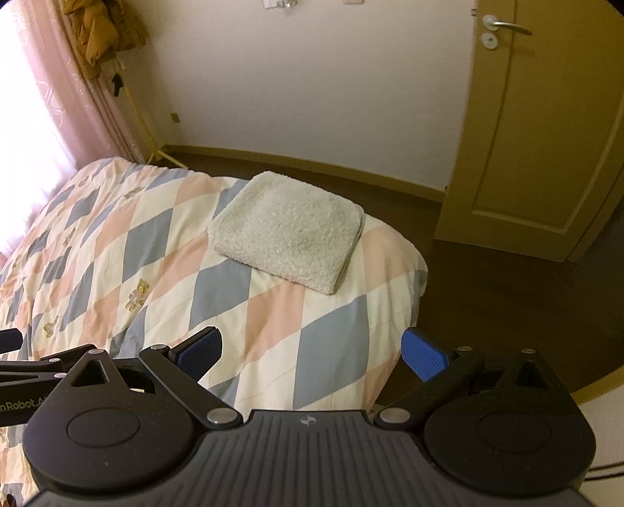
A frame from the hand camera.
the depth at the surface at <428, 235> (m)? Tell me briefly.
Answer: Maybe 1.32 m.
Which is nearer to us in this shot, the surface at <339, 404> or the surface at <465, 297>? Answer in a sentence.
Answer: The surface at <339, 404> is closer.
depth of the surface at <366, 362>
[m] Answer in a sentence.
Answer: The camera is 0.45 m from the surface at <366, 362>.
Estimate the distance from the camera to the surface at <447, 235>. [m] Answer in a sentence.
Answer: I'd estimate 1.27 m.
